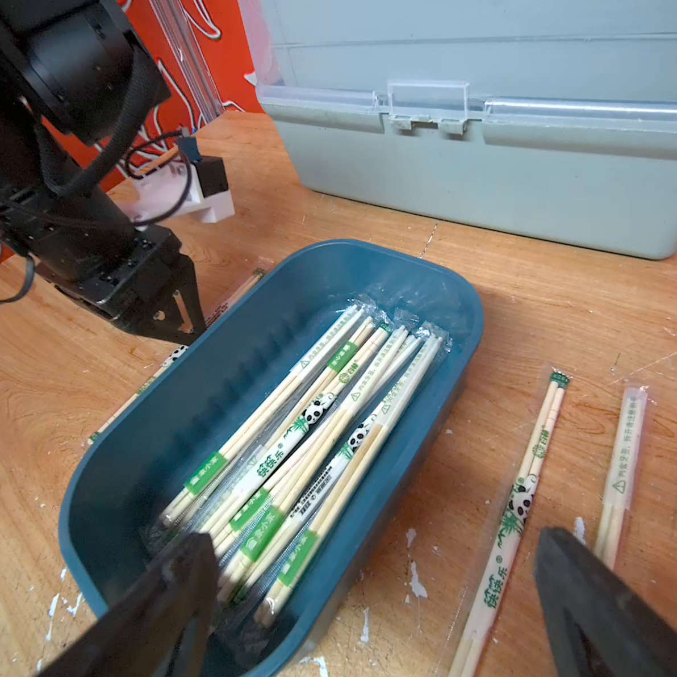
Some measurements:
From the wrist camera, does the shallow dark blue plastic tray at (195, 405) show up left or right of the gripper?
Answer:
left
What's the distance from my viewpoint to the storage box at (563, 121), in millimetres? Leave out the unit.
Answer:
264
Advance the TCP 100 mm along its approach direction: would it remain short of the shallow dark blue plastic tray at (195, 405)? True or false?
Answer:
True
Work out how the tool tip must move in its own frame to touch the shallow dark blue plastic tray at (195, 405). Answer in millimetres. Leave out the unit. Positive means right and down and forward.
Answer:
-130, +76, +157
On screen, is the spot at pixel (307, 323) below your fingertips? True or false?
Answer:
False
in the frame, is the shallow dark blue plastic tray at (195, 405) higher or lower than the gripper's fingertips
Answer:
Higher
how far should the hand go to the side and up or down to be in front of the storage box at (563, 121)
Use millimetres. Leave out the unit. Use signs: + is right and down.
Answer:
+128, -92
